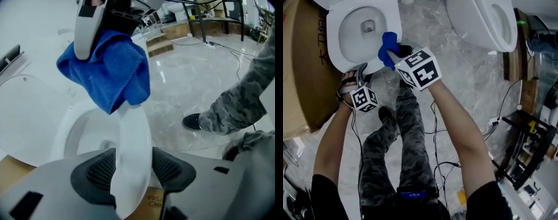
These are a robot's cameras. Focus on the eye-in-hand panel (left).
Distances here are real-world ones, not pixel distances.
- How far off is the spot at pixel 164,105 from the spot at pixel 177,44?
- The segment joining the spot at pixel 177,44 and the spot at pixel 164,105 has a length of 123.7 centimeters.
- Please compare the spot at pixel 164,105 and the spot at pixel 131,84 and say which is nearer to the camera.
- Looking at the spot at pixel 164,105 and the spot at pixel 131,84, what sits nearer the lens is the spot at pixel 131,84.
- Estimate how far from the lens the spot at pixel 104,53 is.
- The camera sees the spot at pixel 104,53 at a depth of 8.5 centimeters.
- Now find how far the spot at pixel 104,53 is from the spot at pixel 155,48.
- A string stretched from the spot at pixel 155,48 to the spot at pixel 104,53 would measure 128.9 centimeters.
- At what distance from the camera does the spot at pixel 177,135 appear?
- The camera is separated from the spot at pixel 177,135 by 43.7 centimeters.
